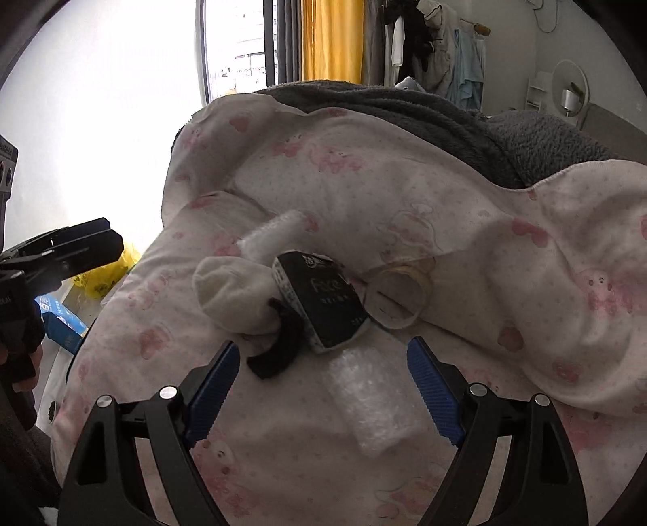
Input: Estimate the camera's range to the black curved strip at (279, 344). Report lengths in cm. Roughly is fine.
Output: 16cm
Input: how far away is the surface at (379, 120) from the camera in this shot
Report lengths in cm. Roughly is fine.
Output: 25cm
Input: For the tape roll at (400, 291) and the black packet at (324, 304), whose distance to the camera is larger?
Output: the tape roll
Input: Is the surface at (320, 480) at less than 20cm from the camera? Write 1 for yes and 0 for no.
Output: 1
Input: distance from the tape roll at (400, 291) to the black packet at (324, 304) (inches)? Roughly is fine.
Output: 3in
